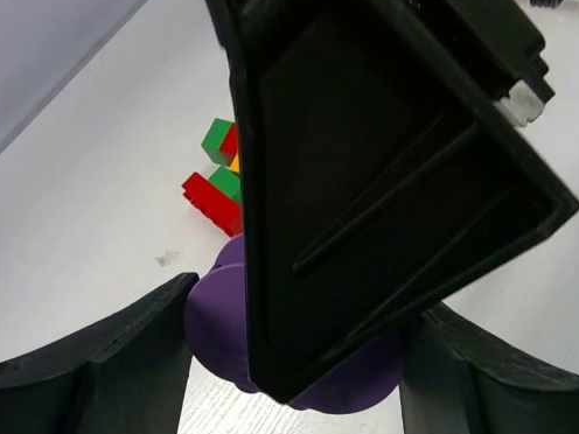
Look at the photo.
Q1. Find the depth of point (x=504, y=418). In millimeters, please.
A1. 58 mm.

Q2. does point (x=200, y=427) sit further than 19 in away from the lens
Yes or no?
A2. no

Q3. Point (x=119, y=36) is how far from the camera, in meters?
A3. Looks like 0.558 m.

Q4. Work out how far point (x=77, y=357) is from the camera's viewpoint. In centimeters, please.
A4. 8.2 cm.

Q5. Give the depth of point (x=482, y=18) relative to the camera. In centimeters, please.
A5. Looks like 8.2 cm.

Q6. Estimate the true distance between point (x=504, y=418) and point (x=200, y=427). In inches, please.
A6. Estimated: 13.1 in.

